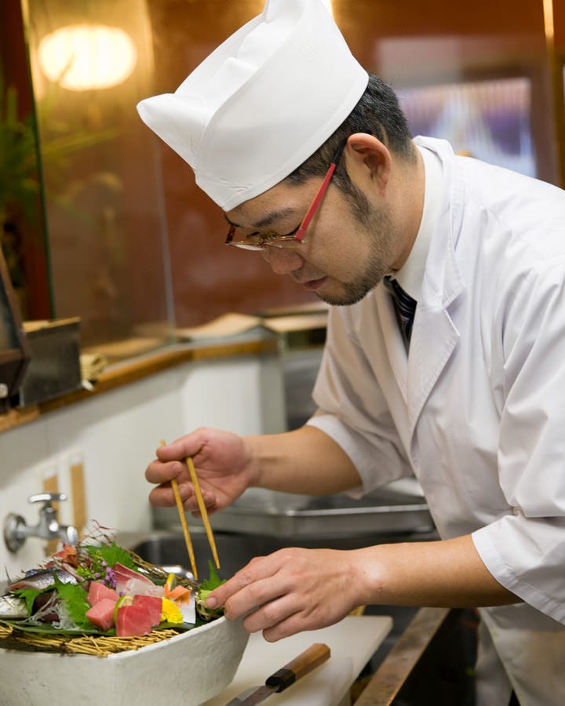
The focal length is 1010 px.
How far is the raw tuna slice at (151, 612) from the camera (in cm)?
125.7
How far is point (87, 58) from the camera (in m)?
2.361
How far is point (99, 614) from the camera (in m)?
1.227
